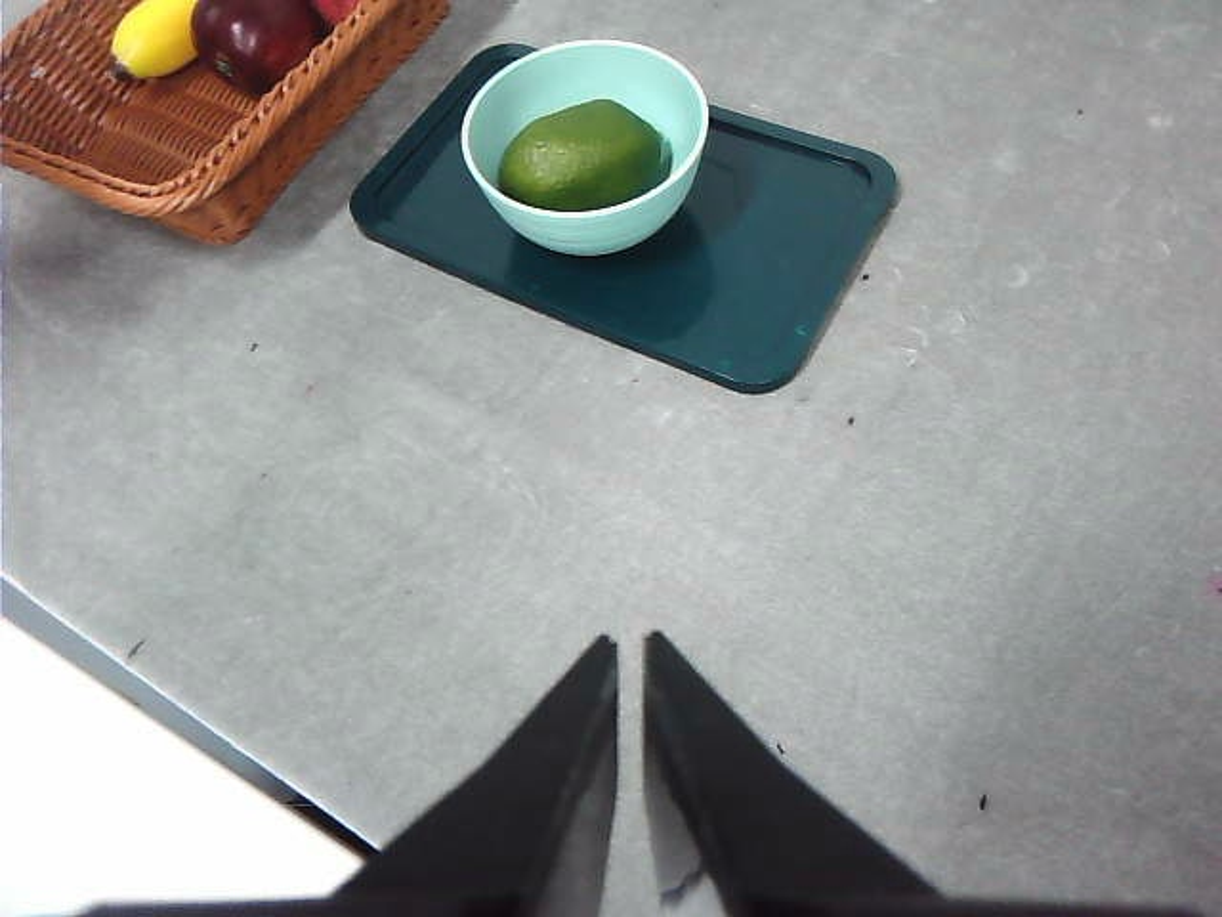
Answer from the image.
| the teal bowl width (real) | 121 millimetres |
